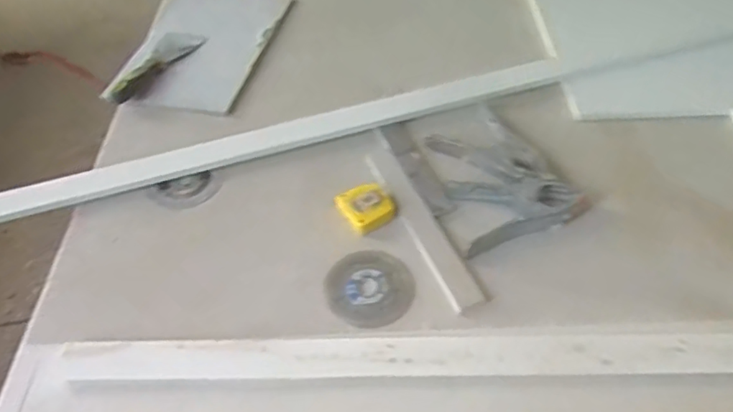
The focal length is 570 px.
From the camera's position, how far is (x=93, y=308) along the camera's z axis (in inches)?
25.38

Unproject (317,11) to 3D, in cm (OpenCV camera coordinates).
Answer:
(-8.3, -33.2, 96.9)

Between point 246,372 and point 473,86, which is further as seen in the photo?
point 473,86

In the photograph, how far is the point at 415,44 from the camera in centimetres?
96.1

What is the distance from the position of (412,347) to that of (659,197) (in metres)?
0.353

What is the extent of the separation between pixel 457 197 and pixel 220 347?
31.9 cm

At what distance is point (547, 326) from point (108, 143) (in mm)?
609

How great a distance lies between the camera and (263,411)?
537 millimetres

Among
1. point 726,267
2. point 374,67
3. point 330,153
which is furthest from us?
point 374,67

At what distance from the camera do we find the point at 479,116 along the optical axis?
77.0 cm

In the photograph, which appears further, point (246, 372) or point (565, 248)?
point (565, 248)

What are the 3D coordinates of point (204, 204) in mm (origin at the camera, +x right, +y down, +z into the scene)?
(-207, -2, 726)

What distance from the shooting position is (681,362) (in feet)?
1.779

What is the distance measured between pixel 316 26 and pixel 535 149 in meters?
0.438

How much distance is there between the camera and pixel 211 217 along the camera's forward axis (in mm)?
712

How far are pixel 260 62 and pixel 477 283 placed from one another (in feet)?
1.654

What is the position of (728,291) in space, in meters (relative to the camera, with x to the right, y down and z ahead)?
(0.374, 0.089, 0.587)

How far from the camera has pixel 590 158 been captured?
0.726 m

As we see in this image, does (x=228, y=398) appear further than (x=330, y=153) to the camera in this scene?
No

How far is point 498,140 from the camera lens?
2.418 ft

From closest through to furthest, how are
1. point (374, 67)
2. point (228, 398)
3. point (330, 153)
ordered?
point (228, 398), point (330, 153), point (374, 67)

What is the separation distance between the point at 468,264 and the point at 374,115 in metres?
0.258

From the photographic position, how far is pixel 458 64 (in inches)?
37.09
